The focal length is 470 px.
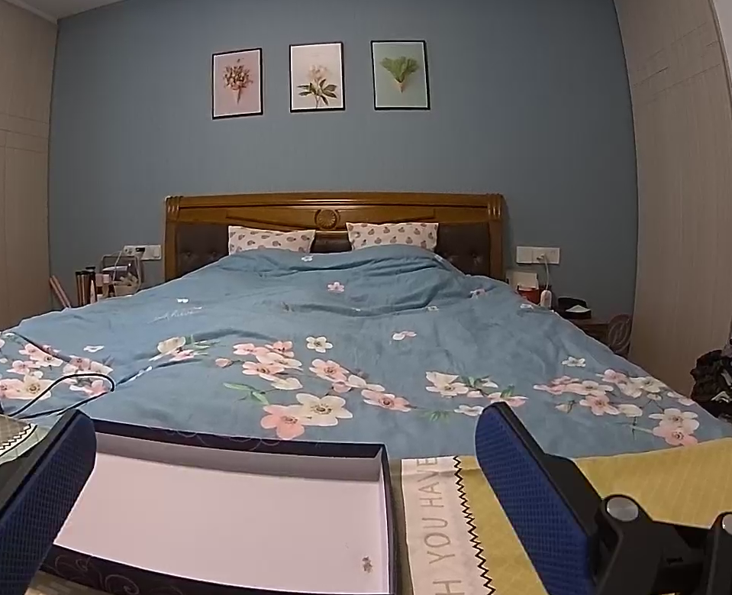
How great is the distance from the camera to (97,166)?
246.8 cm

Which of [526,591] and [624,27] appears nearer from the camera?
[526,591]

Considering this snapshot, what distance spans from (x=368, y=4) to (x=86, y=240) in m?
2.229

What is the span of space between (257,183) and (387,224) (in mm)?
766

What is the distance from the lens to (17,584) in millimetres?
54

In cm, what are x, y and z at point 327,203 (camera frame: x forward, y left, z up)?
(236.8, 19.0, 47.9)

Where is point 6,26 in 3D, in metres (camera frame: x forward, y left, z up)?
(1.839, 2.080, 1.659)

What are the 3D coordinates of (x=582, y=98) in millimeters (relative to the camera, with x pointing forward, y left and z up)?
(2287, -1271, 1082)

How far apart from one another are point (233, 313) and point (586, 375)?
876 millimetres

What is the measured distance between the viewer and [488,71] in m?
2.295

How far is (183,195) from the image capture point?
2.469 m

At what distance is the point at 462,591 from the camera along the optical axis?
0.252 m

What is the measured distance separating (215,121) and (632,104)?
95.73 inches

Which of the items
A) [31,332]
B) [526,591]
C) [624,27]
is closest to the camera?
[526,591]

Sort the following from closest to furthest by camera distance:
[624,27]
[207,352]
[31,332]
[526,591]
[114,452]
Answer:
1. [526,591]
2. [114,452]
3. [207,352]
4. [31,332]
5. [624,27]

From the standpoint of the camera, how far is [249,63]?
2342 millimetres

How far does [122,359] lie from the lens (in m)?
0.978

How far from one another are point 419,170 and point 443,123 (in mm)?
294

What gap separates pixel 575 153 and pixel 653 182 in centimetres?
48.2

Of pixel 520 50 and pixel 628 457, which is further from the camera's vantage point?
pixel 520 50

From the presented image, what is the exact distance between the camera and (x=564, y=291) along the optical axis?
8.077 ft

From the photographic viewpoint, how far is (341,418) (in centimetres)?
67.3

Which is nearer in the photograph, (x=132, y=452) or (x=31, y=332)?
(x=132, y=452)
